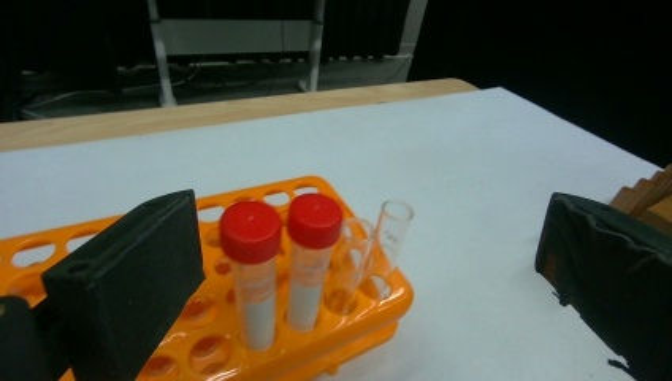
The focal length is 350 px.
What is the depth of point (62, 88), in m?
1.65
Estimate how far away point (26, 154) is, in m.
0.31
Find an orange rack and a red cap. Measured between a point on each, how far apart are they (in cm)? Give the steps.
Orange rack: pixel (202, 353), depth ≈ 15.7 cm
Red cap: pixel (316, 215), depth ≈ 12.5 cm
Difference across the image ≈ 8.5 cm
Depth difference = 15.7 - 12.5 = 3.2 cm
Straight-line distance = √(difference across the image² + depth difference²) = √(8.5² + 3.2²) = 9.1 cm
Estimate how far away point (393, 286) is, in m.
0.20
